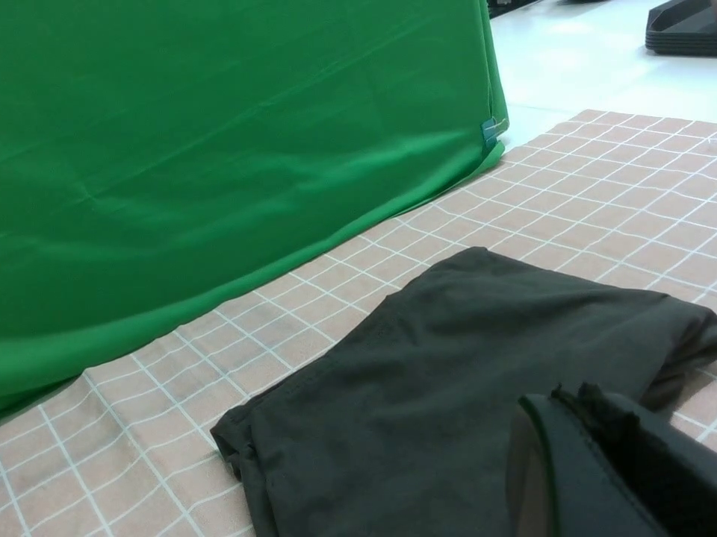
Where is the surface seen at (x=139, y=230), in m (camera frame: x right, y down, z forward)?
(-0.206, -0.036, 0.624)

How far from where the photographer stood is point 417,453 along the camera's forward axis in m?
0.44

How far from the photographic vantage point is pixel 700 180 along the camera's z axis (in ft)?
2.47

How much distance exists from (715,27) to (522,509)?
1.25 meters

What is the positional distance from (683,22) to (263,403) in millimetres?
1093

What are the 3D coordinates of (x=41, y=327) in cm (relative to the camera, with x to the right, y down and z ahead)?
(-28.9, 5.3, 59.9)

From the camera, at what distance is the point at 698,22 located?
46.97 inches

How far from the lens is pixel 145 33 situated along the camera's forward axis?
22.73 inches

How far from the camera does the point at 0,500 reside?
0.50m

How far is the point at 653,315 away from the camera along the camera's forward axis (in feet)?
1.60

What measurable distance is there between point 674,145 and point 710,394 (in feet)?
1.48

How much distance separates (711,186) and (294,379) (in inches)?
19.90

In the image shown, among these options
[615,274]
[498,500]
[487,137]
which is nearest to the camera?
[498,500]

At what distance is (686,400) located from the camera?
481 millimetres

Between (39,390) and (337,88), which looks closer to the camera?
(39,390)

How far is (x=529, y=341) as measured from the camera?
0.51 metres

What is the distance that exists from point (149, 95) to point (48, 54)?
0.09 m

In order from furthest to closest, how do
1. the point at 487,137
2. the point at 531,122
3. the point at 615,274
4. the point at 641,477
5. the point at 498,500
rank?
the point at 531,122, the point at 487,137, the point at 615,274, the point at 498,500, the point at 641,477

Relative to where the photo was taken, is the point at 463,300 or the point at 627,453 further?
the point at 463,300

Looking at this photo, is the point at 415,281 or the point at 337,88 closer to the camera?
the point at 415,281

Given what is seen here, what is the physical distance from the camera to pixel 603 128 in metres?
0.93

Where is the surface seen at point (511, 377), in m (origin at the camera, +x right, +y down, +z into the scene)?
(0.107, 0.076, 0.481)

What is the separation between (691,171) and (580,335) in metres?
0.38
